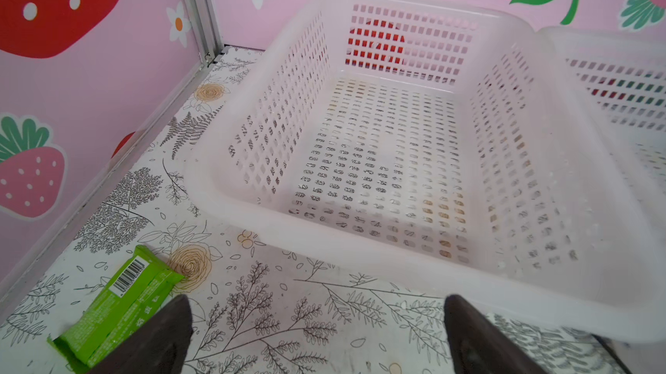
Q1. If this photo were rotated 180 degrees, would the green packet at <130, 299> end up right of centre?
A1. yes

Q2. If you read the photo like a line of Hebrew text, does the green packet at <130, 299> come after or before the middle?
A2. after

